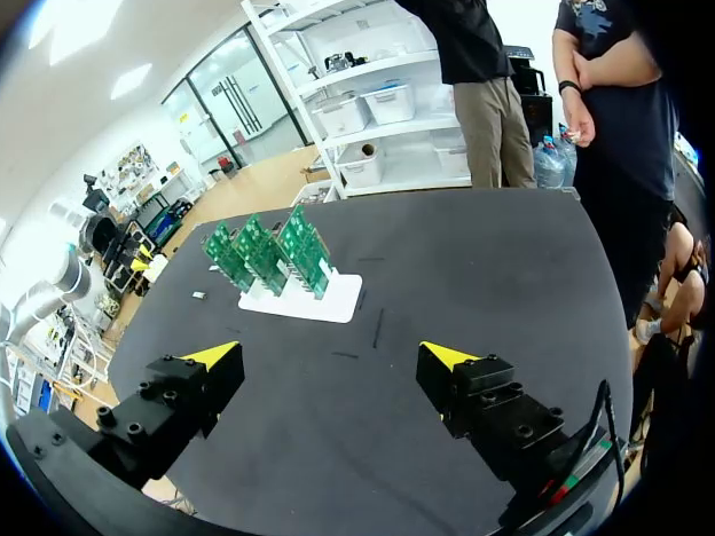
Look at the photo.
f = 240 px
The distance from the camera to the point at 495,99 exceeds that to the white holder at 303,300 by thirty-one centimetres.
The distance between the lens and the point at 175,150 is three hundred three centimetres.
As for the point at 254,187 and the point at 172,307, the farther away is the point at 254,187.
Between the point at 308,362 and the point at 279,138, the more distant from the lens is the point at 279,138.
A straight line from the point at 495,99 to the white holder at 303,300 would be one hundred three centimetres long.
